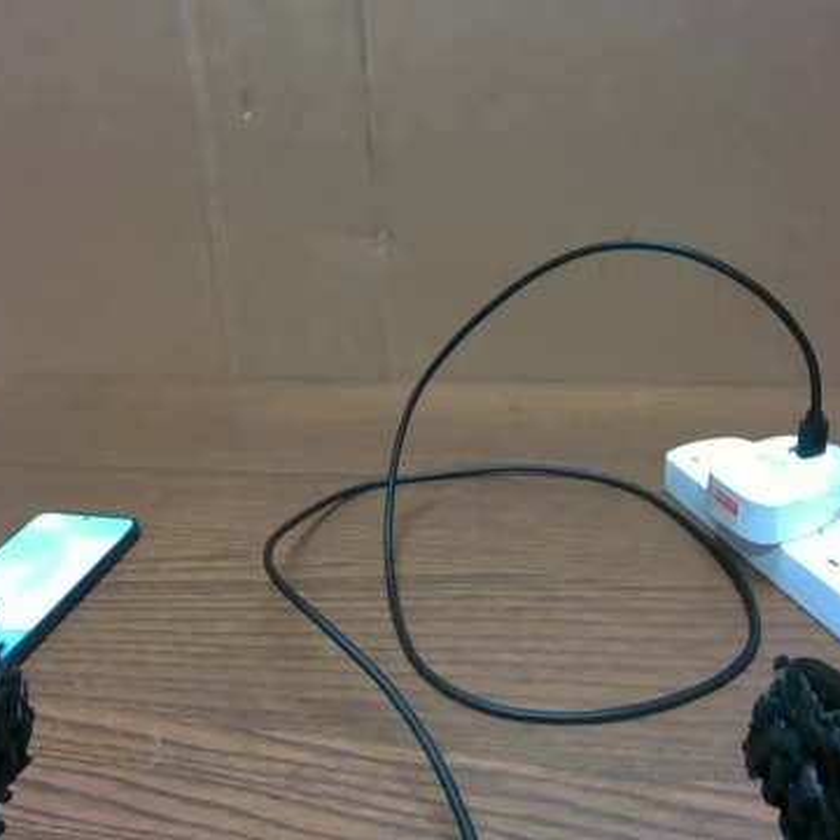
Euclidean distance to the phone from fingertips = 394 mm
